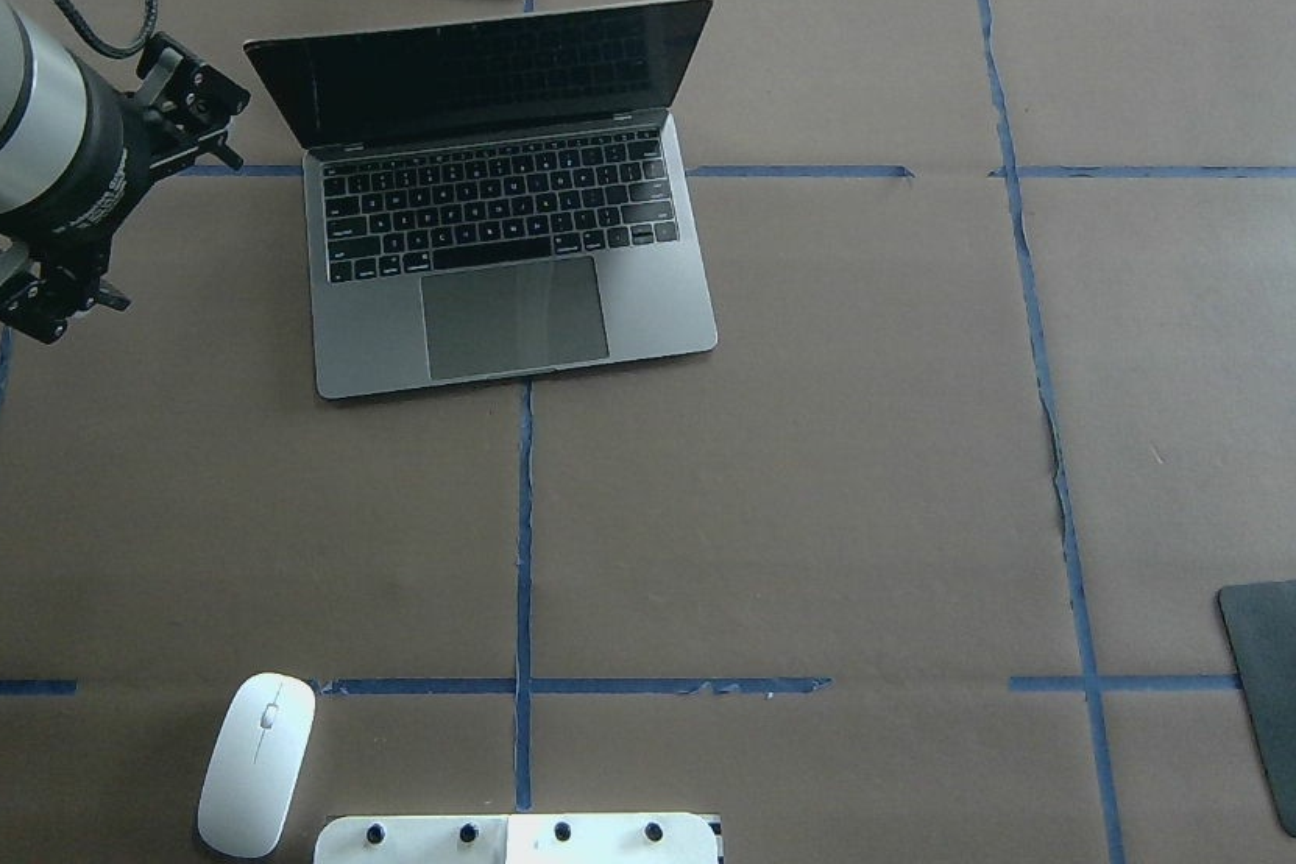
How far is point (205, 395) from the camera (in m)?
0.83
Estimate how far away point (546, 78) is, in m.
0.90
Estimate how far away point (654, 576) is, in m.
0.79
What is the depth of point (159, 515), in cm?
79.3
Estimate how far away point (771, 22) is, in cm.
94.8
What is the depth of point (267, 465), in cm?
80.8
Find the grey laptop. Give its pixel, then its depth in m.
(403, 134), 0.895 m
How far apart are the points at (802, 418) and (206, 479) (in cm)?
44.7
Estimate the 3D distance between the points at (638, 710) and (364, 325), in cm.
34.5
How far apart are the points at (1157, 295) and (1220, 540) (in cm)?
19.1
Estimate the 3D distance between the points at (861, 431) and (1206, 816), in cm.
33.5
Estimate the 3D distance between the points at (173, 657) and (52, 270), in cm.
36.0
